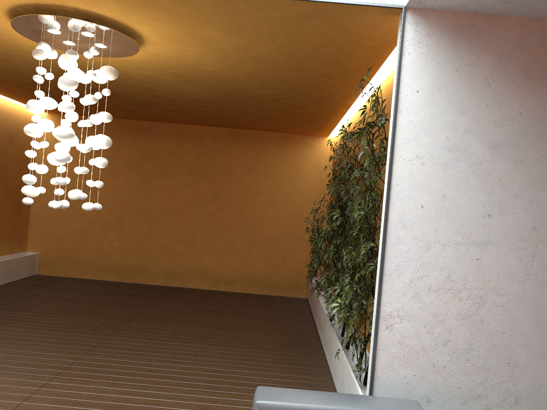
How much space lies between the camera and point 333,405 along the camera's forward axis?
2.47m

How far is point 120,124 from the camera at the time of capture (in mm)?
8751

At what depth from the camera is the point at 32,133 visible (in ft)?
12.2

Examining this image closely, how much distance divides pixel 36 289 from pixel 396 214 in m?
6.50

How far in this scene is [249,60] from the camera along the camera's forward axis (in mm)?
4417

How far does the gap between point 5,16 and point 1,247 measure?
529cm

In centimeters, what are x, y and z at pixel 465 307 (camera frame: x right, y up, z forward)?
(122, -65, 301)

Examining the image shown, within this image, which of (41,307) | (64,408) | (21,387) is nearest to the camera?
(64,408)

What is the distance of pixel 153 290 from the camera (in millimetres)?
8200

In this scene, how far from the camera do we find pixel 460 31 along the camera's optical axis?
118 inches

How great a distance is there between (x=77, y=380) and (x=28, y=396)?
45cm

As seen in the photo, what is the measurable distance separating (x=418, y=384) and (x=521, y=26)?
2364mm

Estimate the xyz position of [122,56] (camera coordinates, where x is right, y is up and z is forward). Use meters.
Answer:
(-1.41, 1.39, 4.43)

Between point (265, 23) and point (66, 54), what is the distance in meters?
1.67

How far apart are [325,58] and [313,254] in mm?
1963

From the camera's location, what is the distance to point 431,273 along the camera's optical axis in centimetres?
301

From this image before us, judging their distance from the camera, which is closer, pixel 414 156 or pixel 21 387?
pixel 414 156

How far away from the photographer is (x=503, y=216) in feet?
9.86

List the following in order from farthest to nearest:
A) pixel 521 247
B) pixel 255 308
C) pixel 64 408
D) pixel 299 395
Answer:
pixel 255 308 → pixel 64 408 → pixel 521 247 → pixel 299 395

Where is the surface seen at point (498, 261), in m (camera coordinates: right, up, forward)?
(1.43, -0.36, 3.01)

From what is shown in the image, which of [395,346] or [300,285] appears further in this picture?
[300,285]

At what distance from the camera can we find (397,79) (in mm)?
3001

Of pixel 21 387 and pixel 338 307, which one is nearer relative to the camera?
pixel 338 307
